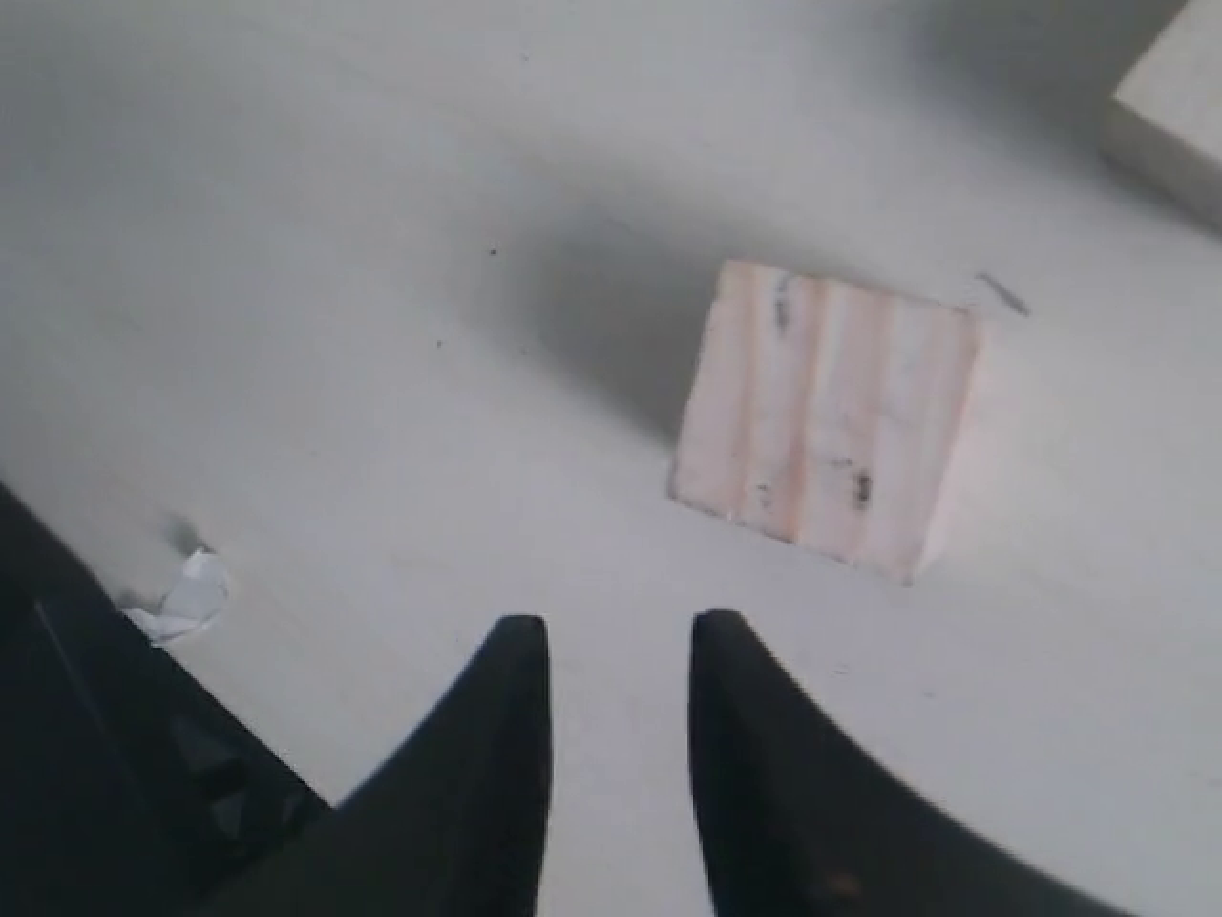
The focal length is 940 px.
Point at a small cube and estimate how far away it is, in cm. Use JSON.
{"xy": [829, 392], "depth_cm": 17.4}
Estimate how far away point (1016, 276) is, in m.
0.208
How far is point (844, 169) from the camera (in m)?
0.224
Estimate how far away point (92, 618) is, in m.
0.322
